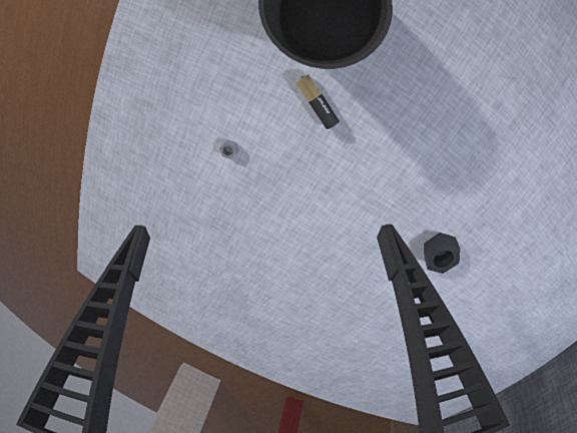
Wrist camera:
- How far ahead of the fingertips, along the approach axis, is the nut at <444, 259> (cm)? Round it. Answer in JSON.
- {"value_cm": 9}
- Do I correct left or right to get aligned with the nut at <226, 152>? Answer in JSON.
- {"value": "left"}
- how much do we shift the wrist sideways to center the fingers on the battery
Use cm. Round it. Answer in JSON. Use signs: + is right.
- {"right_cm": 5}
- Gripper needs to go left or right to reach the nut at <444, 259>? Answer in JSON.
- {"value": "right"}
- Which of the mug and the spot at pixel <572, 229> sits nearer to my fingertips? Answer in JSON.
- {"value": "mug"}
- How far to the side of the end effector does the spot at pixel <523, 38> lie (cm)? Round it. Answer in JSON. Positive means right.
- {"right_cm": 23}
